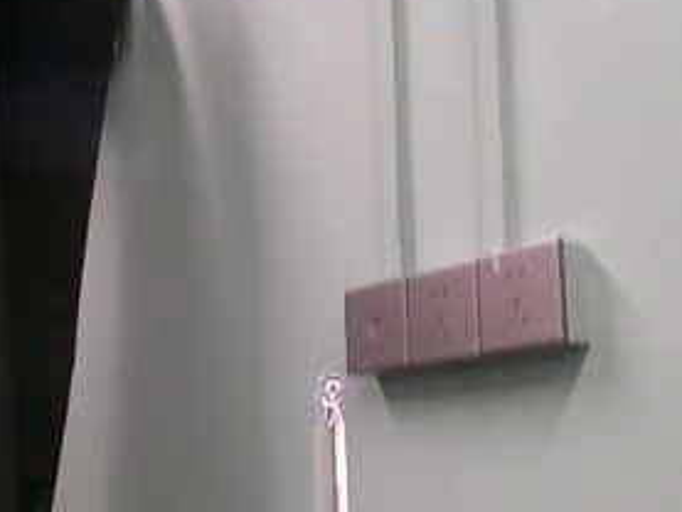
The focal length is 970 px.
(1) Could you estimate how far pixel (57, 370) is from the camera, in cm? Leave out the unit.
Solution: 132.2
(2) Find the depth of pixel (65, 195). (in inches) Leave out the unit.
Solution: 54.8
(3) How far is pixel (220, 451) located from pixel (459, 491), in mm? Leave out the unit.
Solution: 388
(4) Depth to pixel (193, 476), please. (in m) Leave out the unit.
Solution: 1.218
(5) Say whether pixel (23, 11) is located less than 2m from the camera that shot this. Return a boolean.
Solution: True
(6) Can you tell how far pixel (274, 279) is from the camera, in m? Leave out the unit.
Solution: 1.150
